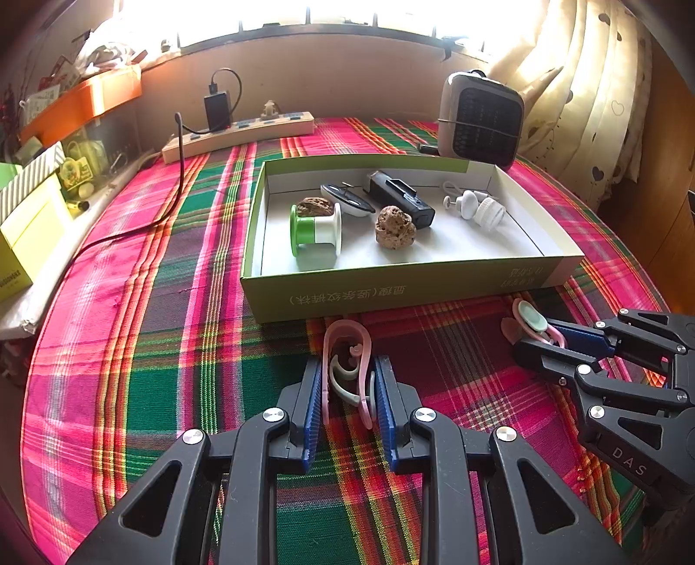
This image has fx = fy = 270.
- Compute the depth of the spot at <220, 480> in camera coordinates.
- 6.4 cm
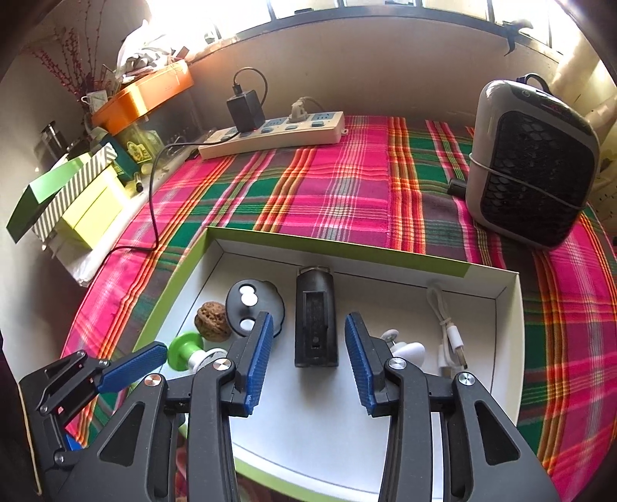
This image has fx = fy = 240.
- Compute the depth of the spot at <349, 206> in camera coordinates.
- 22.0 cm
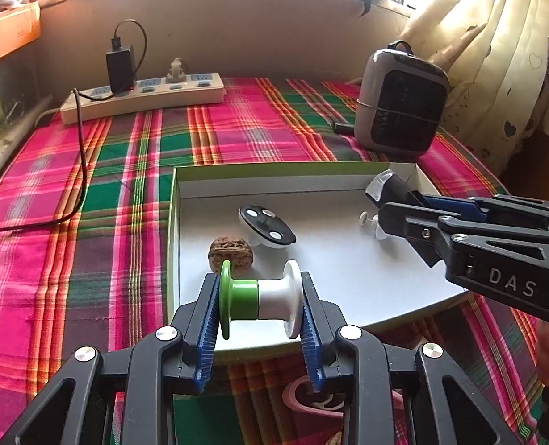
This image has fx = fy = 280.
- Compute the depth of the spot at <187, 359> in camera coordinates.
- 7.0 cm
